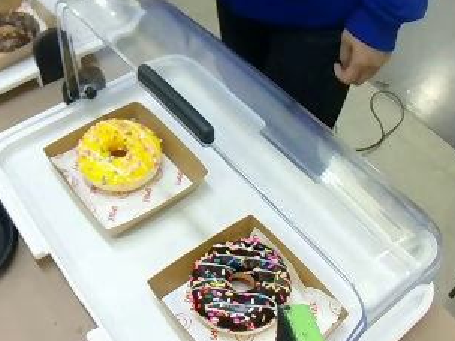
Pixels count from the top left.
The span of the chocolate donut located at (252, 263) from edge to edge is 9.1 centimeters.
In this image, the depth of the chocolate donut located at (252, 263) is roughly 48.8 centimeters.
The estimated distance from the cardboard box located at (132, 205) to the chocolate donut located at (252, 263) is 15.4 centimeters.
